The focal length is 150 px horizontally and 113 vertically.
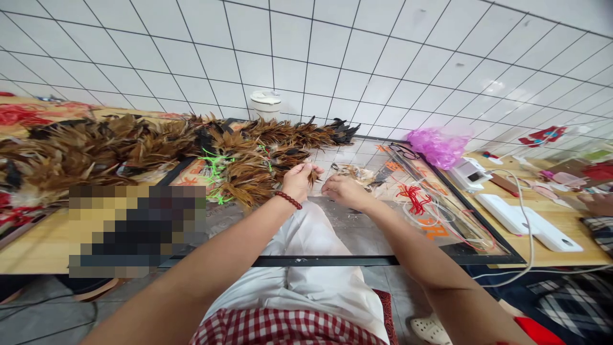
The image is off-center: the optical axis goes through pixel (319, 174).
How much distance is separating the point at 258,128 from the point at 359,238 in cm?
117.2

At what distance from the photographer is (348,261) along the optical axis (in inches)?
10.83

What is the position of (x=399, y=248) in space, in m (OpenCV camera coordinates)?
(0.141, 0.174, 0.266)

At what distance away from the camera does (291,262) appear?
25.6 cm

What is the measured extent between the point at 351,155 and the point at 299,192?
1.946ft

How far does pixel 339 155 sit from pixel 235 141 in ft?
1.86

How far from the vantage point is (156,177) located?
353 millimetres

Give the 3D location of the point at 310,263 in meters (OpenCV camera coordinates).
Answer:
(-0.014, 0.206, 0.262)

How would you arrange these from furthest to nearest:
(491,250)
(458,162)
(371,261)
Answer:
(458,162), (491,250), (371,261)

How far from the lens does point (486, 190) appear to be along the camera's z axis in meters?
0.57

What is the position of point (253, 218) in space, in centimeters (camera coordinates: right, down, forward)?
(-10.5, 9.4, 24.3)

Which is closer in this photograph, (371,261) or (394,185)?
(371,261)

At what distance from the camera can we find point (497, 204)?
44.7 cm

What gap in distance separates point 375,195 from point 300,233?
9.47 inches

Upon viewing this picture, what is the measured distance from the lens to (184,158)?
1.288 feet

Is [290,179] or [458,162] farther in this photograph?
[458,162]

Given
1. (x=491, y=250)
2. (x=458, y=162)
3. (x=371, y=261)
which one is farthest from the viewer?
(x=458, y=162)

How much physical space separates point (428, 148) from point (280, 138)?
1.820ft

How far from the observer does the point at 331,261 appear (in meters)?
0.27

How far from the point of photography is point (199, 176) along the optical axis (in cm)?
36.3

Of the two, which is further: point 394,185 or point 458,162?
point 458,162

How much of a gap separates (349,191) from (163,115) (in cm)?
74.6

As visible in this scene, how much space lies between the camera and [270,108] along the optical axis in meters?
0.46
